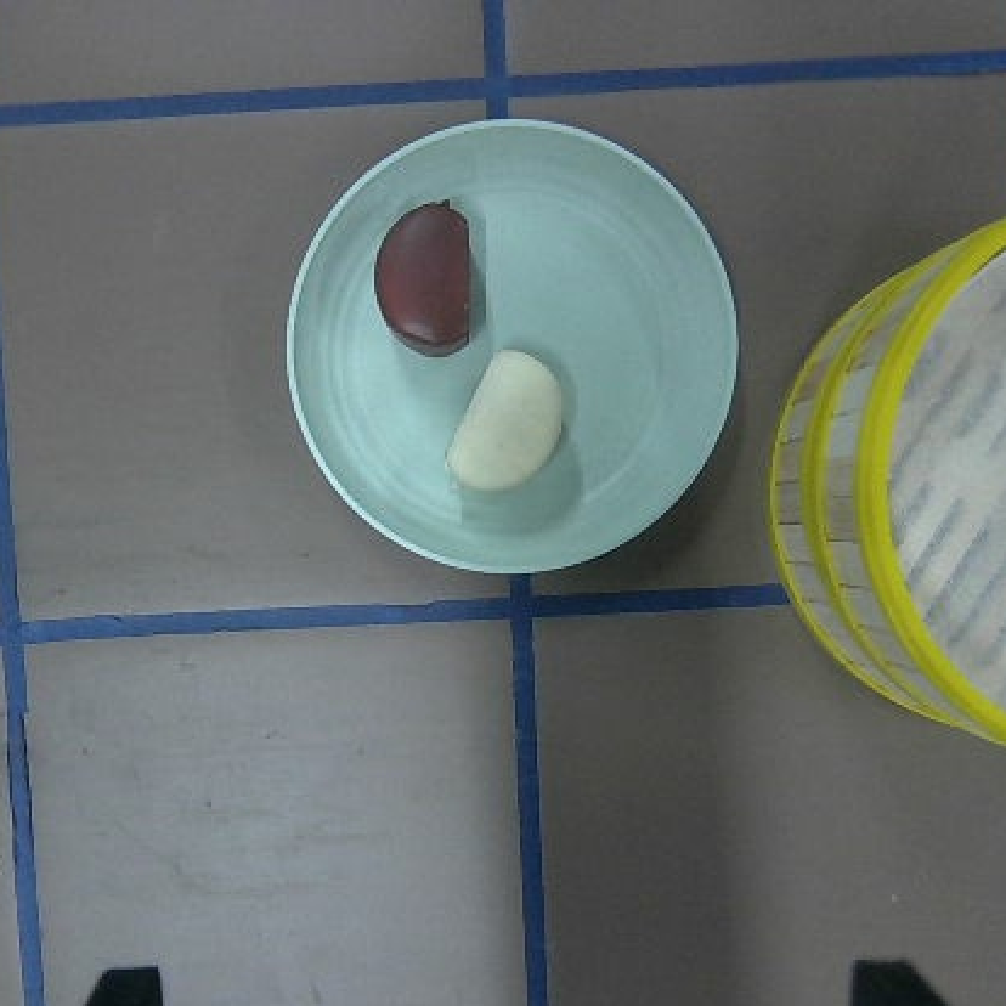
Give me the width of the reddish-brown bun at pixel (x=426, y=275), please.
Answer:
approx. 4.2 centimetres
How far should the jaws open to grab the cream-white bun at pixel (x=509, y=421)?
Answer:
approx. 4.1 centimetres
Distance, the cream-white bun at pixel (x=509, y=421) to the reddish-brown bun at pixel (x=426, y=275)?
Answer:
approx. 7.1 centimetres
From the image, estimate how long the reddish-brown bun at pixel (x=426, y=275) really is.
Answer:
approx. 6.2 centimetres
